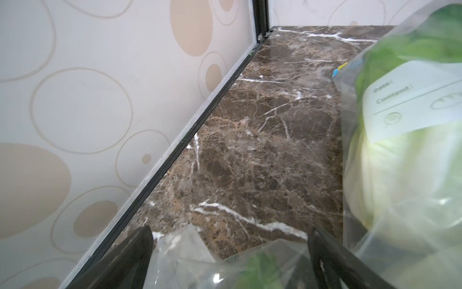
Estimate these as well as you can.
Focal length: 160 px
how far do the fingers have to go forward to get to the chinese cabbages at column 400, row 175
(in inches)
Around 1.2in forward.
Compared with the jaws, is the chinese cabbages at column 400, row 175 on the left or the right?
Going by the photo, right.
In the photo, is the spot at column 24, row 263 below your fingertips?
Yes.
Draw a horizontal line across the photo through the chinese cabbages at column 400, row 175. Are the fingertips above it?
No.
